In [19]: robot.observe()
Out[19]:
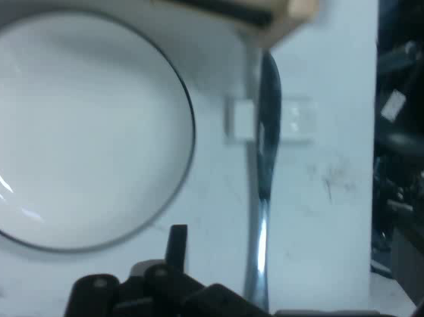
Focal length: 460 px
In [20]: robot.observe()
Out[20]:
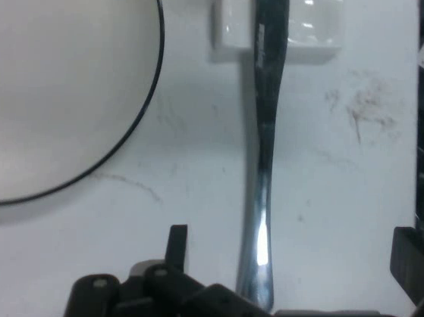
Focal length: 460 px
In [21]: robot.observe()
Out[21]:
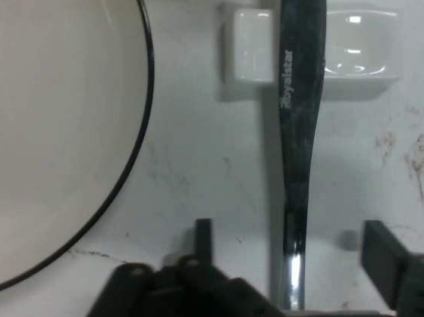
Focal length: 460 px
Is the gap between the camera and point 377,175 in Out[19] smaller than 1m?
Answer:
Yes.
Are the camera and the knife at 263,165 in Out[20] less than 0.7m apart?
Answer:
Yes.
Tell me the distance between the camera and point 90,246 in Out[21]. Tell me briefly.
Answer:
Estimated at 0.196m.
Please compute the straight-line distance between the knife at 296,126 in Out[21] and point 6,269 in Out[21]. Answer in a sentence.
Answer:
It's about 0.129m.
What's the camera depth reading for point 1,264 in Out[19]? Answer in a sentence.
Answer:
The depth is 0.354m.
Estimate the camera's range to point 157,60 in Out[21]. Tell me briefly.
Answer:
Roughly 0.196m from the viewpoint.
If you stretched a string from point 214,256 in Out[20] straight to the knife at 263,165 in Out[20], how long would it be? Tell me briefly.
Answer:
approx 0.062m
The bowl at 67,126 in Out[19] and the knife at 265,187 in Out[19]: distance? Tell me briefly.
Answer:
roughly 0.164m
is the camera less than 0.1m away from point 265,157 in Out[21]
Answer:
No.
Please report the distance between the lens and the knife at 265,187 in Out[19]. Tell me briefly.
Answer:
About 0.375m from the camera.
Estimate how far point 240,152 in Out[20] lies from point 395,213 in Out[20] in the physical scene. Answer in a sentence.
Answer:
They're about 0.104m apart.
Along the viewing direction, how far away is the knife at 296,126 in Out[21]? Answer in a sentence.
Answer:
The camera is 0.186m from the knife at 296,126 in Out[21].
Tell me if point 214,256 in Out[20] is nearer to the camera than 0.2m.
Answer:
No.
